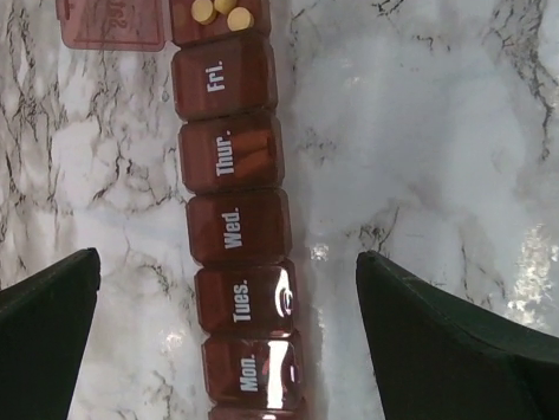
The estimated distance from the containers @ <238, 230> to the counter @ <456, 94> is 3.8 inches.
In this image, the depth of the counter @ <456, 94> is roughly 6.9 inches.
Looking through the camera, the end lid @ <110, 13> is about 6.7 inches away.
Along the camera's viewing axis, the spot at <231, 321> is 7.1 inches out.
Depth-wise, of the spot at <38, 148> and the spot at <437, 224>, the nearer is the spot at <437, 224>.
The containers @ <238, 230> lies at roughly 6.9 inches from the camera.
For the spot at <8, 1> versus the spot at <318, 108>, the deeper object is the spot at <8, 1>.
